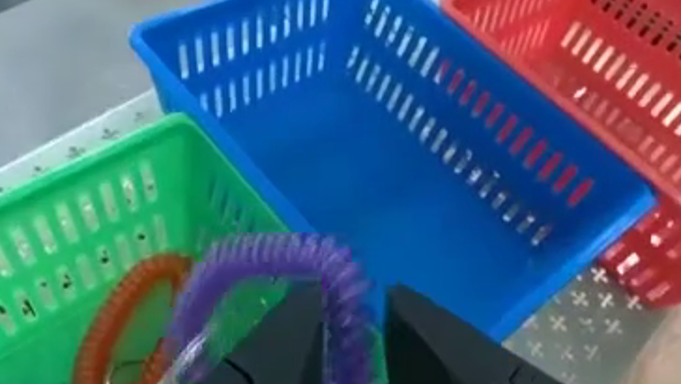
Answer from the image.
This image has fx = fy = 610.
What distance lies between the orange coil at x=165, y=266 and the tips of the gripper, in centimeters? Roughly is fine.
The straight-line distance between the gripper tips and the orange coil at x=165, y=266 is 12 centimetres.
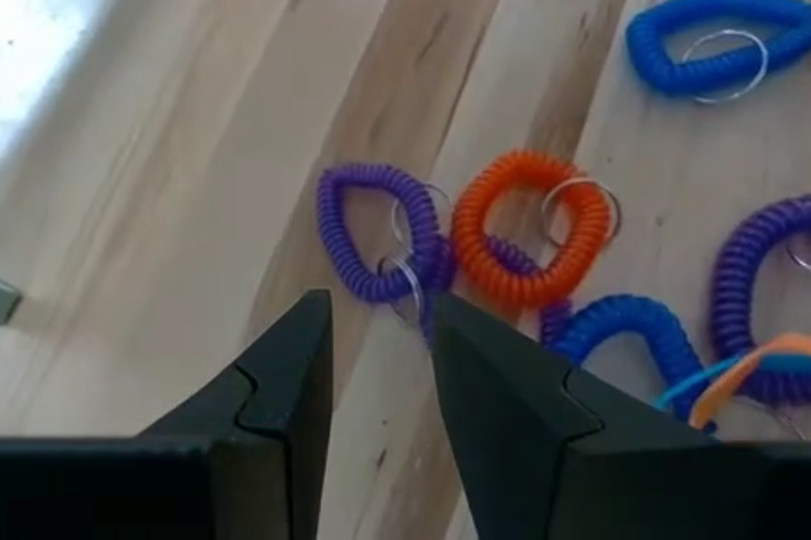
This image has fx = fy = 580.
What distance lies between the blue coil at x=696, y=77 and the tips of the gripper, in centimeters? Roughly is fine.
The straight-line distance between the gripper tips and the blue coil at x=696, y=77 is 15 centimetres.
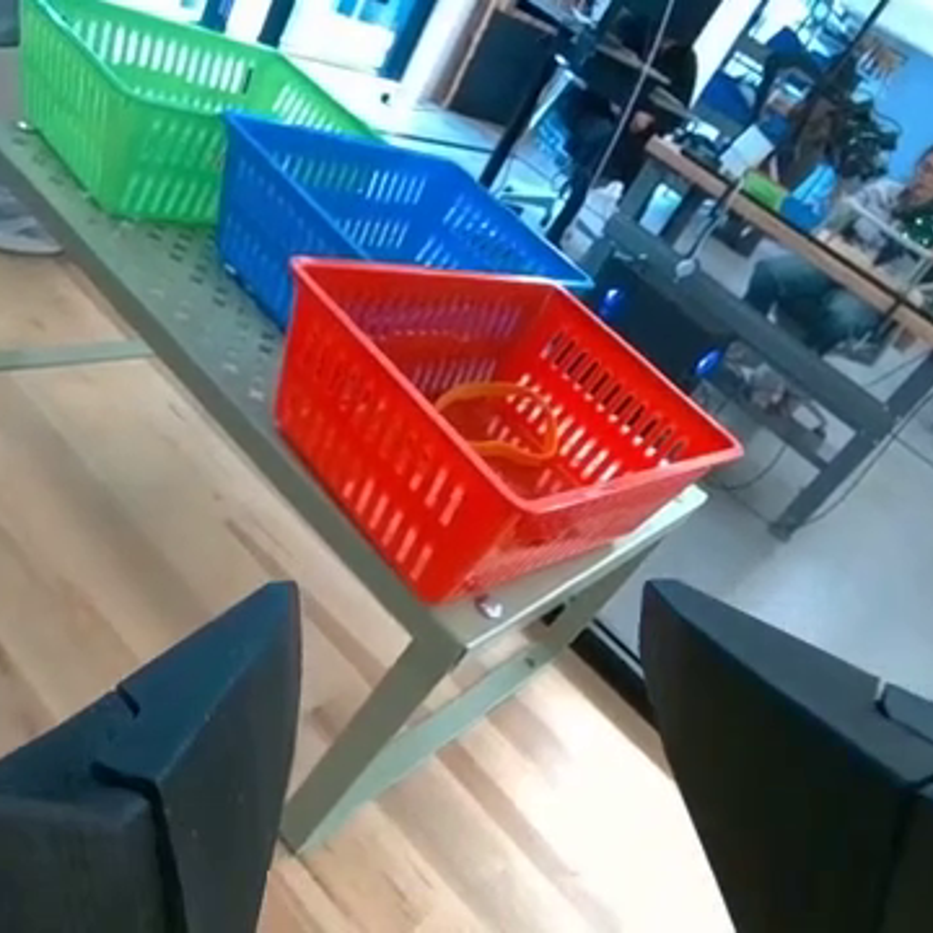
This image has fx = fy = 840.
What distance lies between the red basket at x=405, y=333 and the tips of the gripper, in centimeters? Roughly is fine.
The straight-line distance between the gripper tips and the red basket at x=405, y=333 is 21 centimetres.
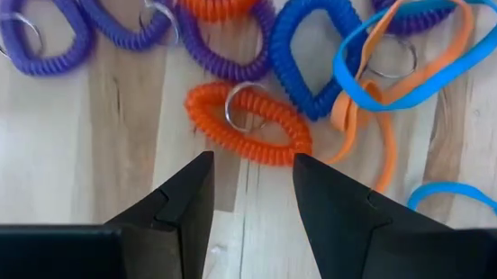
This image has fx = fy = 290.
What distance lies between the orange coil at x=208, y=95 and the tips of the gripper, in centimeters? Roughly is fine.
The straight-line distance between the gripper tips and the orange coil at x=208, y=95 is 5 centimetres.
